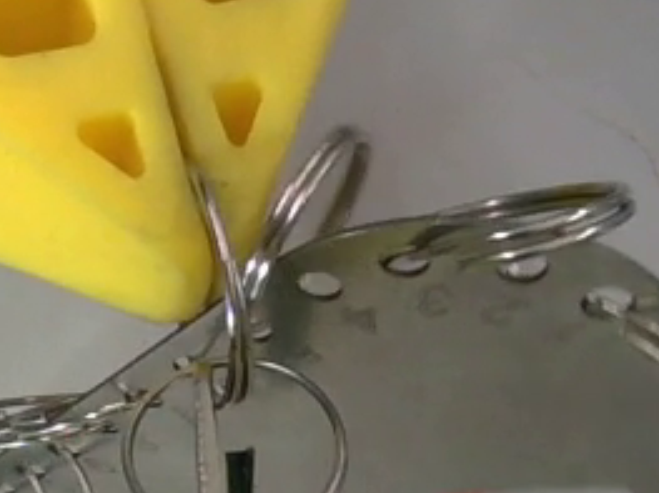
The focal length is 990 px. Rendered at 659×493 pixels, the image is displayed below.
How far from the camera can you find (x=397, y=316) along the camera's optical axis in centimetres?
13.0

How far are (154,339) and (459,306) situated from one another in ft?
0.59

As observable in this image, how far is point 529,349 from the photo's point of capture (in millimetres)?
140

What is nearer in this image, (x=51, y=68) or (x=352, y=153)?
(x=51, y=68)

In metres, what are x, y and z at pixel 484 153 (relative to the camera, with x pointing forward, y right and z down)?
(0.389, 0.059, -0.036)

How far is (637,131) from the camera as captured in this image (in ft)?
1.40

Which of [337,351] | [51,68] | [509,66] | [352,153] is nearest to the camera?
[51,68]

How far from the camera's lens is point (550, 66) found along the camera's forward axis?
0.43 metres

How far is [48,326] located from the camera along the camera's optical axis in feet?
0.94

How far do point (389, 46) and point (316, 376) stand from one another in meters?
0.29

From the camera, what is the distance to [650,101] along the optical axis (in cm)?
43.9

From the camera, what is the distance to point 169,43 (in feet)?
0.28

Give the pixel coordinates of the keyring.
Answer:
(231, 451)

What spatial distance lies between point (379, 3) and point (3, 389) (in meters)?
0.23

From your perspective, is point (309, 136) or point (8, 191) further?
point (309, 136)

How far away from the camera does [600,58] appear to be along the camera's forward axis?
1.457 ft

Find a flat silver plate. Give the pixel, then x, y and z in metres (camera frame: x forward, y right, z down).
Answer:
(502,389), at (0.142, 0.024, 0.020)

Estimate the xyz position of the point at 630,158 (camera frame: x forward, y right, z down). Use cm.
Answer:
(41.4, 12.1, -3.5)

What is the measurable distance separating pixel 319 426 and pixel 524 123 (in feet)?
0.96
